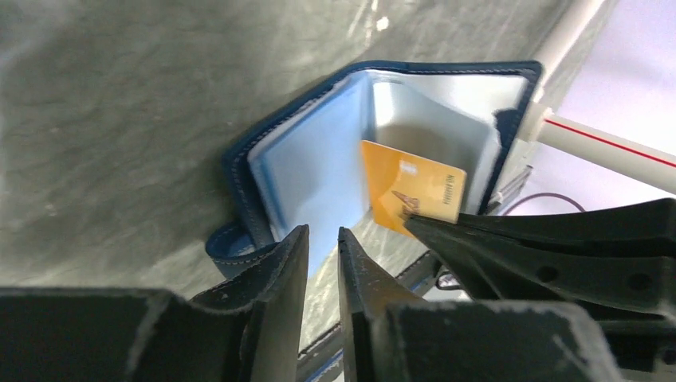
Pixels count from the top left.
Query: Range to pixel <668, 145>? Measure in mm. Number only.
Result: 566
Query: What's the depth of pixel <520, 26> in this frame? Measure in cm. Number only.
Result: 27.8
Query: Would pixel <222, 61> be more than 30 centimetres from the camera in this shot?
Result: no
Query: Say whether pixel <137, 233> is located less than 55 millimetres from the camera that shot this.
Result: no
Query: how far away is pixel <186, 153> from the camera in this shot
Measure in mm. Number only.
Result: 117
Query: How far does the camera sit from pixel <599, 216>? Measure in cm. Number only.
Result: 15.6
